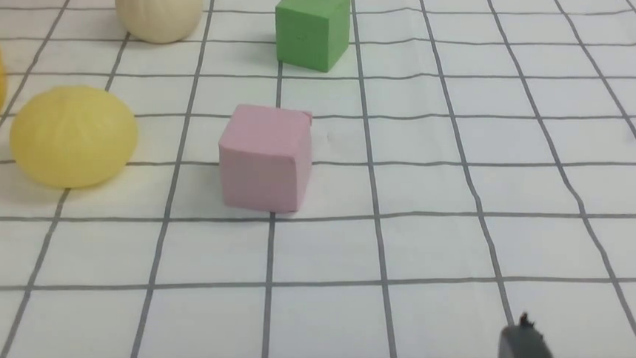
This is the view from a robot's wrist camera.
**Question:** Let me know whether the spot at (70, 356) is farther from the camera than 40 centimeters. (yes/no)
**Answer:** No

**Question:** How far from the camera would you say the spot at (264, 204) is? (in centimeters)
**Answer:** 30.4 centimeters

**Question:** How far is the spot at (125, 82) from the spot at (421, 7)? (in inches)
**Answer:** 8.0 inches

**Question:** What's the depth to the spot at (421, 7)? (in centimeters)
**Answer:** 45.9 centimeters

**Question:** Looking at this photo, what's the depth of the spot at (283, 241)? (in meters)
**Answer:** 0.292 meters

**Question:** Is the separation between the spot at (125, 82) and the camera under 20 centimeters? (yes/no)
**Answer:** No

